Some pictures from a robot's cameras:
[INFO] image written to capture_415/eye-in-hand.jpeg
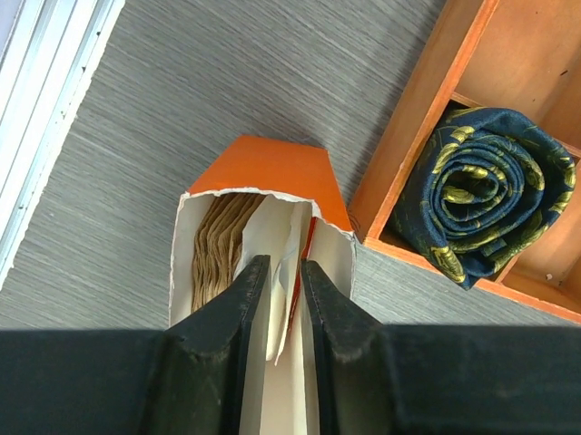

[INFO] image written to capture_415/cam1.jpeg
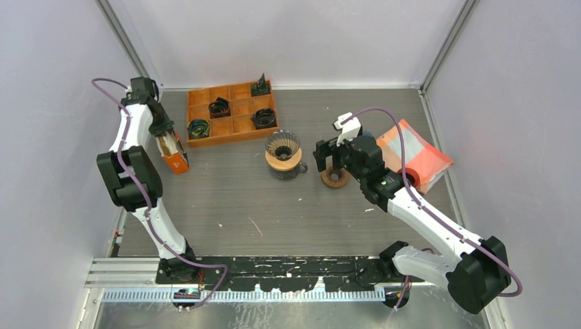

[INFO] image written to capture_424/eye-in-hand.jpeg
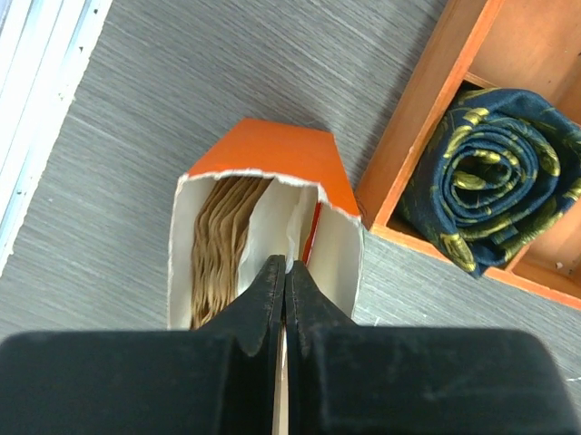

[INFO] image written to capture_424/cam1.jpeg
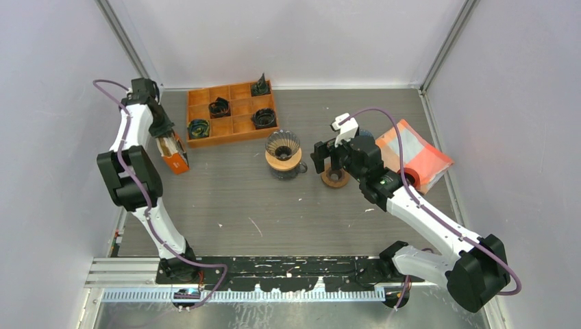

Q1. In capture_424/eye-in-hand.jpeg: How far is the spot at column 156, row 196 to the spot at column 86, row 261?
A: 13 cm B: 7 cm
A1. B: 7 cm

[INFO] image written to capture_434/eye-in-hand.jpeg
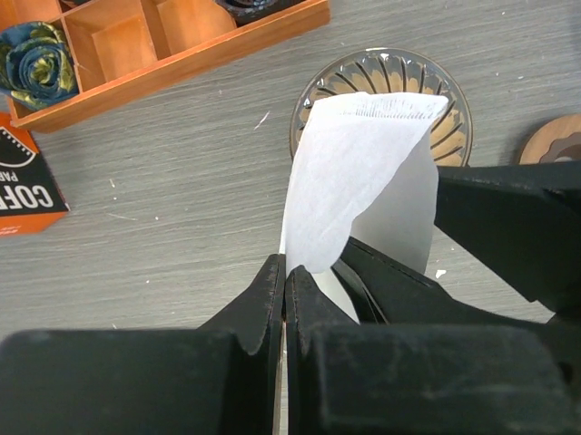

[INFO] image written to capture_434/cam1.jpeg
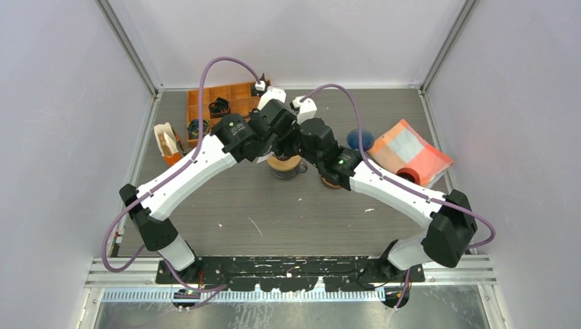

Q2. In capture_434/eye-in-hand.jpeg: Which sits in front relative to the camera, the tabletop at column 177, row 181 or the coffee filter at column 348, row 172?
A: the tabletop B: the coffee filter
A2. B: the coffee filter

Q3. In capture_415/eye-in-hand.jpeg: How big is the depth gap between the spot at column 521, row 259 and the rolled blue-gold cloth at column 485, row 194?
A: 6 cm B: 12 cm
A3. A: 6 cm

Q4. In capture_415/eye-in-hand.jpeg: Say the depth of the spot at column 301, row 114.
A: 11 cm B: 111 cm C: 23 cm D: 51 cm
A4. C: 23 cm

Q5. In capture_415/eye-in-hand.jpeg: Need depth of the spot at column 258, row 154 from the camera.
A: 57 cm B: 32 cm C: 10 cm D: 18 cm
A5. D: 18 cm

